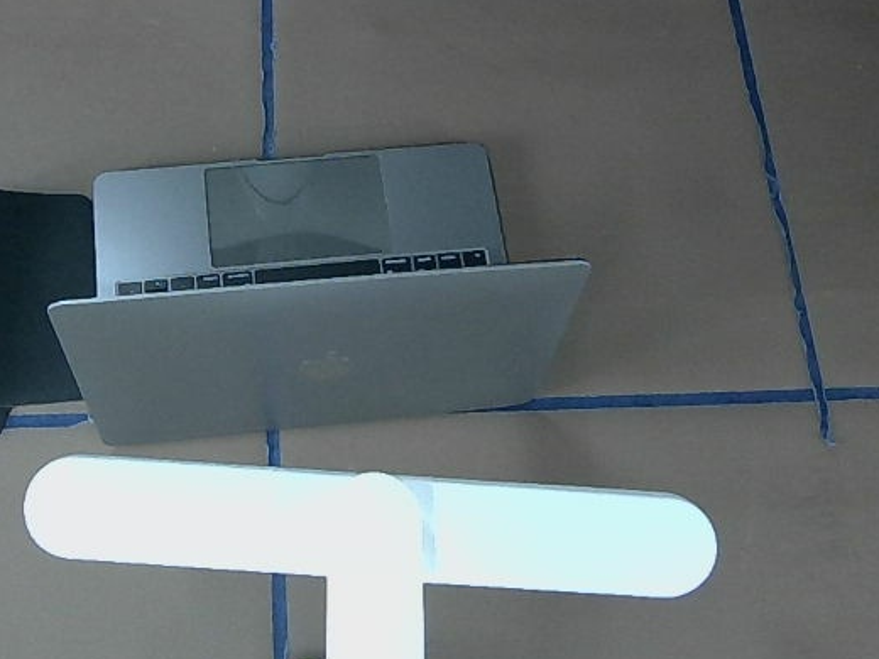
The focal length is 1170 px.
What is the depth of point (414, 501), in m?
0.466
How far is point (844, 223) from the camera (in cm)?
92.0
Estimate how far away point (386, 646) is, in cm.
43.5
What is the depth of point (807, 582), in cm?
80.6
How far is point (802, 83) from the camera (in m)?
0.971
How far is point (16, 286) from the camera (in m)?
0.858
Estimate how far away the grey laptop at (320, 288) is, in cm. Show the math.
Real size ~ 21.6 cm
Endpoints: (307, 153), (333, 424)
Apparent size = sqrt((333 - 307)**2 + (424 - 153)**2) = 272 px
Distance from the camera = focal length * real size / apparent size = 1170 * 21.6 / 272 = 92.9 cm
